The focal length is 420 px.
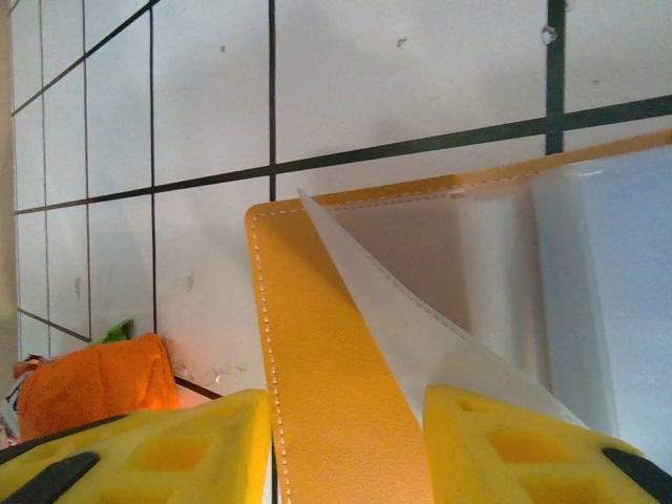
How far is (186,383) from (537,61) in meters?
0.199

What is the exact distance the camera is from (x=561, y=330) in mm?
95

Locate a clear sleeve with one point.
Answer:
(415, 331)

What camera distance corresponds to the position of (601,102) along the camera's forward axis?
0.089m

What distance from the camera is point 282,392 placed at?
0.380 feet

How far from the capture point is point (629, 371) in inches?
3.43

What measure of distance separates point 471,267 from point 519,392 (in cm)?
3.0

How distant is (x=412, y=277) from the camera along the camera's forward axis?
0.104m

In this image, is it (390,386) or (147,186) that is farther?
(147,186)

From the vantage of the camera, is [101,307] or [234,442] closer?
[234,442]

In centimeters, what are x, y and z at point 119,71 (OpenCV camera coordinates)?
(-13.2, -11.2, 25.0)

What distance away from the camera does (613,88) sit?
8.8cm

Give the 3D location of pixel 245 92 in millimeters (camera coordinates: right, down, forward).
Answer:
(-37, -67, 170)

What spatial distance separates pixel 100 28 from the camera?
267 millimetres

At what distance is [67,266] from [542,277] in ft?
1.126

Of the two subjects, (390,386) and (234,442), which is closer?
(234,442)

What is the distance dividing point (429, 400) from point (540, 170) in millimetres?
58

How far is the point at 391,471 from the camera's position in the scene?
10.6cm
